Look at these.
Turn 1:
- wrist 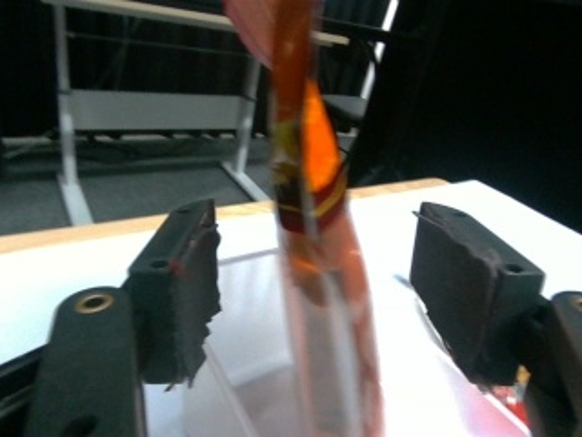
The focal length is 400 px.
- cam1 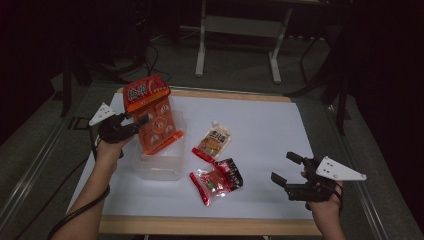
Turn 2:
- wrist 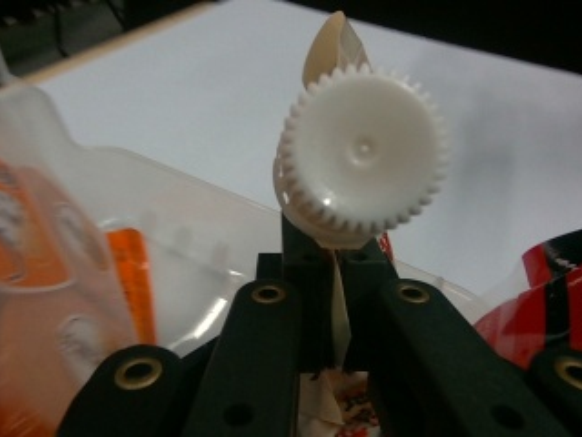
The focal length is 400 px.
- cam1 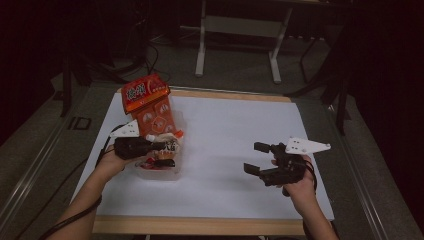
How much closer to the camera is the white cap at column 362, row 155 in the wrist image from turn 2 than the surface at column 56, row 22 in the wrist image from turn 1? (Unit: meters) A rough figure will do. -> 1.2 m
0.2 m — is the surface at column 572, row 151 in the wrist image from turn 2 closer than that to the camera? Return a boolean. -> false
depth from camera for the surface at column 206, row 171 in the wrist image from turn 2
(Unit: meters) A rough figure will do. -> 0.3 m
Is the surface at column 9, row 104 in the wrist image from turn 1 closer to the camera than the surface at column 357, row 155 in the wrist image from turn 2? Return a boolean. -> false
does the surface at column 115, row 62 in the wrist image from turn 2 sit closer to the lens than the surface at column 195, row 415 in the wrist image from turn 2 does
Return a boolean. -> false
